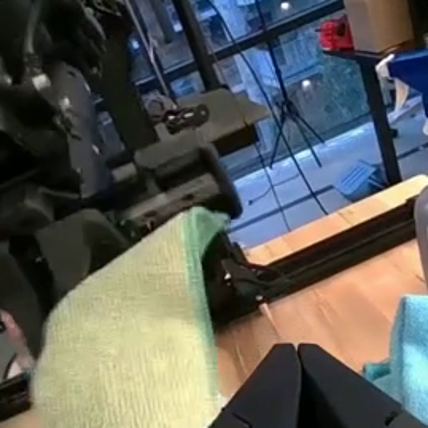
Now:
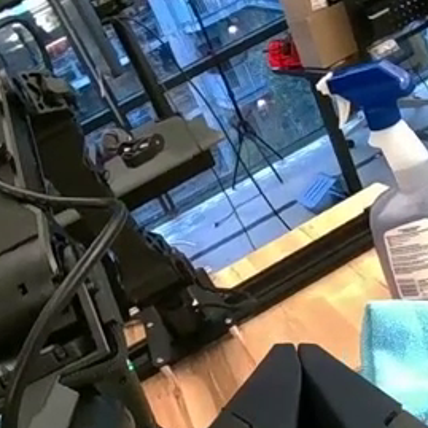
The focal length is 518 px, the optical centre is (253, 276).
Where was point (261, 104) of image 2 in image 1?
[306, 85]
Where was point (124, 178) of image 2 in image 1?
[166, 146]
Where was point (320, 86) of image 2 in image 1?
[379, 68]
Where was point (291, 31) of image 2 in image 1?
[347, 11]
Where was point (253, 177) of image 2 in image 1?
[294, 157]
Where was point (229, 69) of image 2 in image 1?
[277, 46]
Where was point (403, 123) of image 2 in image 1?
out of view
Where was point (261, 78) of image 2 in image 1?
[309, 59]
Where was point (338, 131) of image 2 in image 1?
[384, 118]
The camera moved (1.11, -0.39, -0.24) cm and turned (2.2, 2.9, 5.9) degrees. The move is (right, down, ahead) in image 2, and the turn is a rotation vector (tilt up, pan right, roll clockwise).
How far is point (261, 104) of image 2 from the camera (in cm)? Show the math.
Same point in image 1: (306, 85)
Lens distortion: small
Without the rotation = (306, 85) rotated by (-2.2, -2.9, -5.9) degrees = (261, 105)
Shift in y = 105 − 104 = 1 px, too small to triangulate
Depth by eye ≈ 370.9 cm
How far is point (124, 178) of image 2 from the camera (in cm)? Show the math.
Same point in image 1: (166, 146)
Lens distortion: small
Without the rotation = (166, 146) rotated by (-2.2, -2.9, -5.9) degrees = (128, 177)
Shift in x = 128 − 124 = 4 px, too small to triangulate
Depth by eye ≈ 114.4 cm
